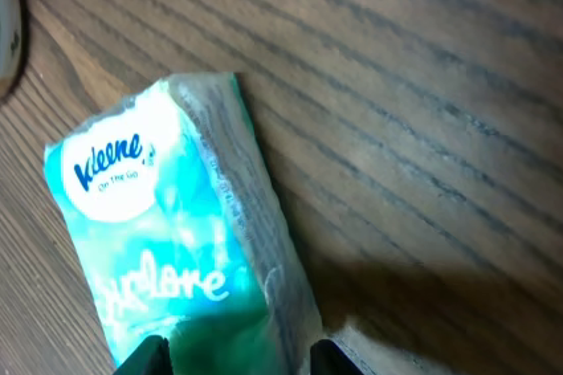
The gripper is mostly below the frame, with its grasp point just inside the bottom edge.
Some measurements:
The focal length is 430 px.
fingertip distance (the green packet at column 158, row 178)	2 in
